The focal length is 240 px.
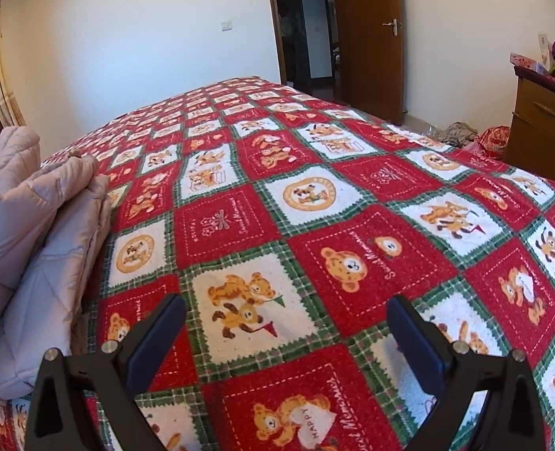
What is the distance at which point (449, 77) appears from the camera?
3.891 feet

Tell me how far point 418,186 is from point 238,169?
0.22 meters

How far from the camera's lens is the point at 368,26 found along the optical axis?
5.111 ft

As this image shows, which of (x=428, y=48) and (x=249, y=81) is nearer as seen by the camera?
(x=249, y=81)

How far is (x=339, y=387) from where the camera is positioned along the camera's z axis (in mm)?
108

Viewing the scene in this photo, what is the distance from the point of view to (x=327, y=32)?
3.08 metres

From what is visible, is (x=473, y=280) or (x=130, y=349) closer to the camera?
(x=130, y=349)

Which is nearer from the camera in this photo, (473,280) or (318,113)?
(473,280)

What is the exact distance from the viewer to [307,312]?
0.15 m

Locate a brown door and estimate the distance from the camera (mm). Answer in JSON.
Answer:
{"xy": [367, 35], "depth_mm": 1643}

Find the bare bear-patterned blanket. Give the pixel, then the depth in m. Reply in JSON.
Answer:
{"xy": [331, 201], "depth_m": 0.226}

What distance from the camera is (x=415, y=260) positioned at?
0.15 meters

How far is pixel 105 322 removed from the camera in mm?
157

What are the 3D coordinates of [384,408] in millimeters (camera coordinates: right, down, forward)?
(55, 96, 91)

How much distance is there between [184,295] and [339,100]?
3.07 meters

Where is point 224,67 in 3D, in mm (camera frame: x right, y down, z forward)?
(-483, -1413, 1805)

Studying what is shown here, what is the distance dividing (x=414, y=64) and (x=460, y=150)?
6.062ft

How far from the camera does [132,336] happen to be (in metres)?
0.07

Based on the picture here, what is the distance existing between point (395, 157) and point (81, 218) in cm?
36.7

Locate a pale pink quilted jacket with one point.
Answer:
(34, 241)
